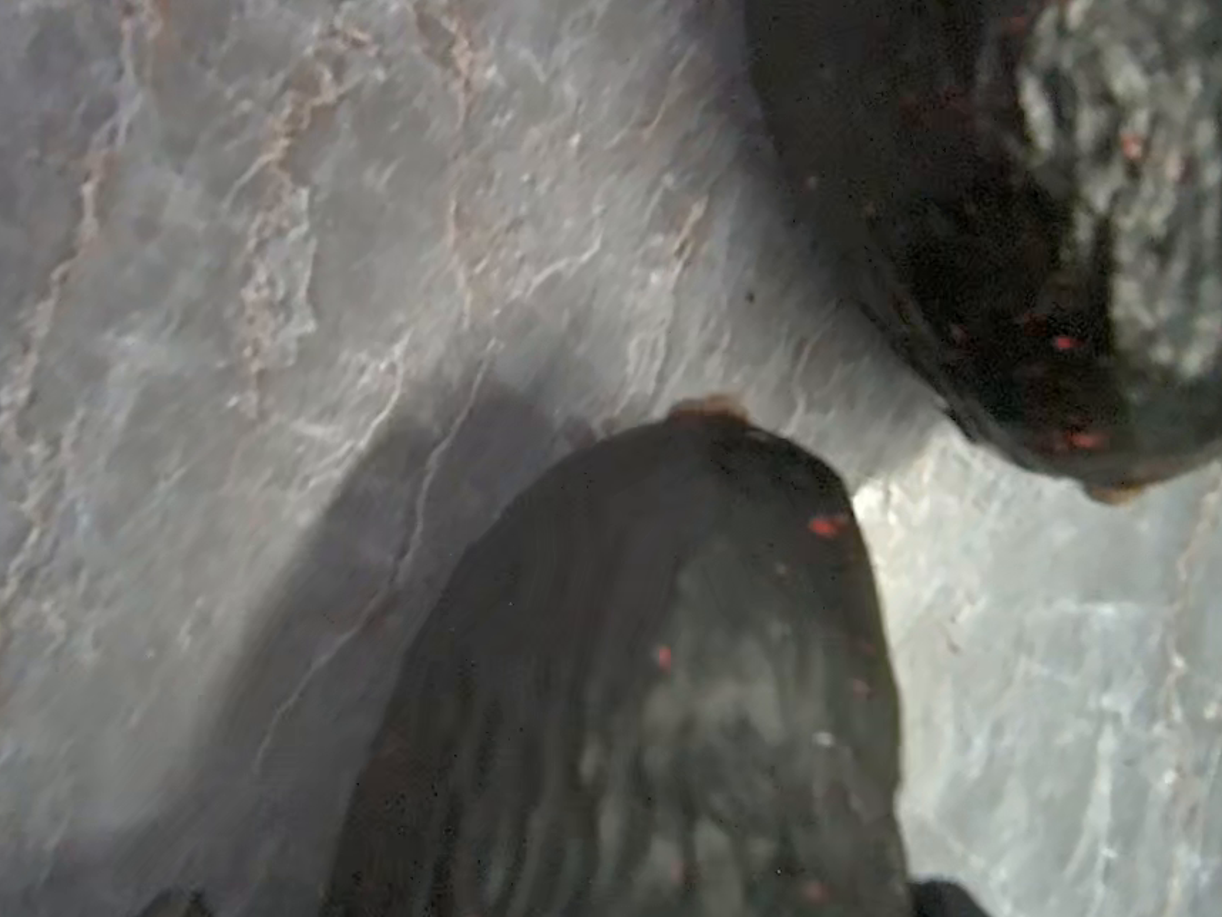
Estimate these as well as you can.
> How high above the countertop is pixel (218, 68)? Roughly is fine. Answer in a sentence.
Its height is 0cm.
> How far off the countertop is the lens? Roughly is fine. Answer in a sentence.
It's 11cm up.
